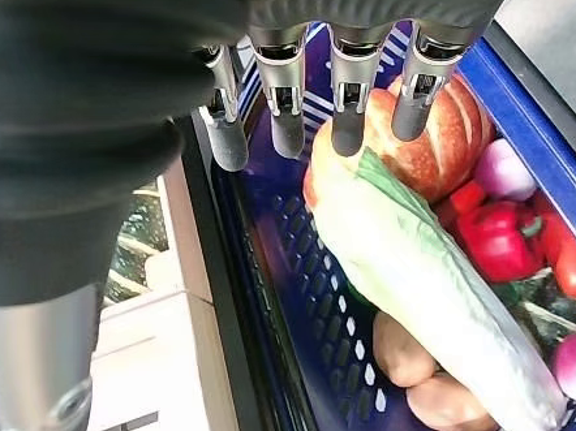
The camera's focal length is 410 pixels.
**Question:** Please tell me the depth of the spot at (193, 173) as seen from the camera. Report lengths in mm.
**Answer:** About 477 millimeters.

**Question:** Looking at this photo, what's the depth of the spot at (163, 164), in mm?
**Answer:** About 75 millimeters.

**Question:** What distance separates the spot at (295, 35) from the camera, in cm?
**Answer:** About 13 centimeters.

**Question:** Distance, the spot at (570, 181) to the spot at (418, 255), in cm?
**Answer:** About 14 centimeters.

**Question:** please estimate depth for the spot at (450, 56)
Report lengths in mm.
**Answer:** About 135 millimeters.

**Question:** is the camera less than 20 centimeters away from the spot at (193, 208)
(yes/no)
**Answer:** No.

